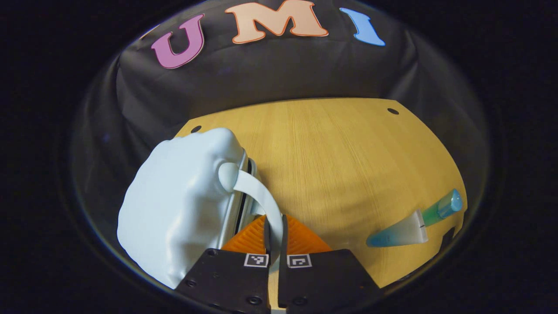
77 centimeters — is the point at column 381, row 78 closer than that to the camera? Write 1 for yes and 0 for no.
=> 1
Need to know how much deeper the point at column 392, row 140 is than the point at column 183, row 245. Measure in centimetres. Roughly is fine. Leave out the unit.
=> 20
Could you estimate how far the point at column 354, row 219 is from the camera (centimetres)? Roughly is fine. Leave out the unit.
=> 19
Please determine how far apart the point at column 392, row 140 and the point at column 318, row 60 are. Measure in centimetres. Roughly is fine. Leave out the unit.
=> 37
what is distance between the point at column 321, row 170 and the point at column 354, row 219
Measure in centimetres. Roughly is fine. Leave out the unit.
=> 13
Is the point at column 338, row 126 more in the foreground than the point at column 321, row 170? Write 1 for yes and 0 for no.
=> 0
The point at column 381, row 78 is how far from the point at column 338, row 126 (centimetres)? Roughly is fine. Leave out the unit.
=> 36
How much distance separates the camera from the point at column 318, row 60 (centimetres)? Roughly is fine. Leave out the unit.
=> 35
